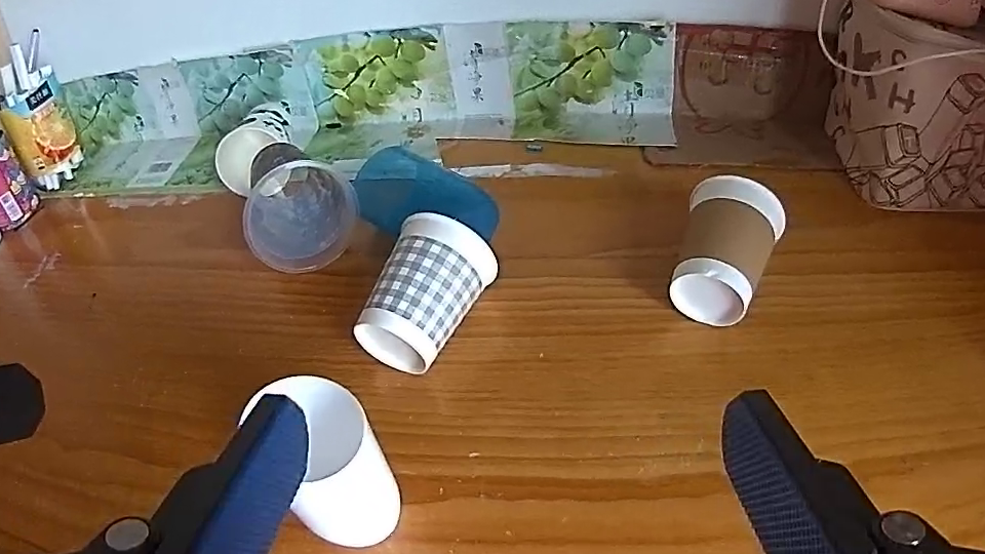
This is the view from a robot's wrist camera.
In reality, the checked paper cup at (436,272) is 5.8 cm wide.
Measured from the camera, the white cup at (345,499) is 26.5 cm away.
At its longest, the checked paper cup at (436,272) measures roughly 10.1 cm.
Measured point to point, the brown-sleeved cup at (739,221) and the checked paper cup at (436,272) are 19.6 cm apart.
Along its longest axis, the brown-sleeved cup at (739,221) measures 10.1 cm.
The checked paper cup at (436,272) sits 38.4 cm from the camera.
